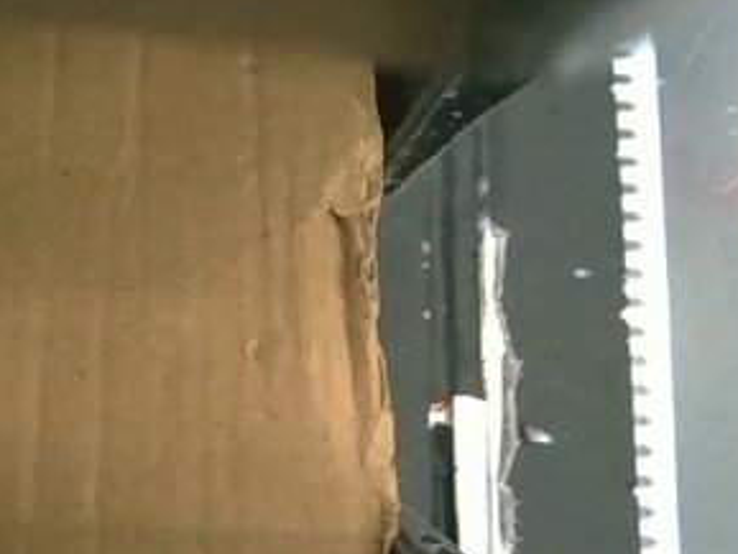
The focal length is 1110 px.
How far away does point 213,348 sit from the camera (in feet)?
0.45

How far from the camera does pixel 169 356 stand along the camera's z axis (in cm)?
13.4

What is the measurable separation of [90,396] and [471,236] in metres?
0.30

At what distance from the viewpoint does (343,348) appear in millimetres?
140

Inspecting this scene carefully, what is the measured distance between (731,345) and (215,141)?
1.070 ft

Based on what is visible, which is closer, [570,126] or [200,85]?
[200,85]

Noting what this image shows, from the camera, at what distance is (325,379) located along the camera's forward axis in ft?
0.45

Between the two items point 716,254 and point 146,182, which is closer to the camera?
point 146,182

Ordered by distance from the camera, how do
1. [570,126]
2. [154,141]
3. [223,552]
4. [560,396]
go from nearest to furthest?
1. [223,552]
2. [154,141]
3. [560,396]
4. [570,126]

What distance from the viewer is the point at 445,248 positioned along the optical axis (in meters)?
0.42

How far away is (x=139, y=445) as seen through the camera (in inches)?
5.05

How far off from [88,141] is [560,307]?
0.989 feet

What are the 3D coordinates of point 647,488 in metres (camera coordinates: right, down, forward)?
(0.097, 0.077, 0.414)

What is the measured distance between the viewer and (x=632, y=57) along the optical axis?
1.493 feet

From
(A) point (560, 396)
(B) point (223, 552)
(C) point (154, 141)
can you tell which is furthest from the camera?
(A) point (560, 396)

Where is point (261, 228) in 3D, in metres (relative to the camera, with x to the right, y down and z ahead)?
(-0.014, -0.006, 0.144)

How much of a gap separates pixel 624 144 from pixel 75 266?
33.9 centimetres

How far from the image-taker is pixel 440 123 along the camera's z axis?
160 millimetres

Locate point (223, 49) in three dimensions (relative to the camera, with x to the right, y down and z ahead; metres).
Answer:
(-0.021, -0.031, 0.154)

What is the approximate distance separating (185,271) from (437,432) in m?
0.28

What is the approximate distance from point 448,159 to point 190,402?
308mm

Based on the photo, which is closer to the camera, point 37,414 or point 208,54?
point 37,414

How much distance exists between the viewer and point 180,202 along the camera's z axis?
0.14 meters
